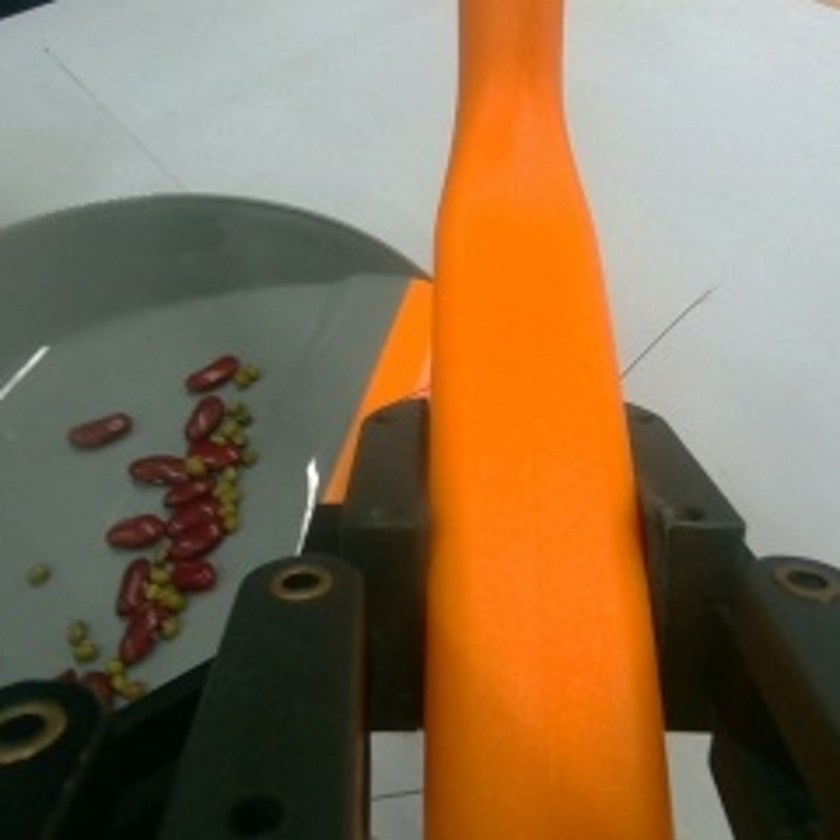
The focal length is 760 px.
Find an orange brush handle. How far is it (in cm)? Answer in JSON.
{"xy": [547, 768], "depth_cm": 6.9}
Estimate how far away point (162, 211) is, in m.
0.25
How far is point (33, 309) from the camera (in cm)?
24.2
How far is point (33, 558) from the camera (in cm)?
20.5
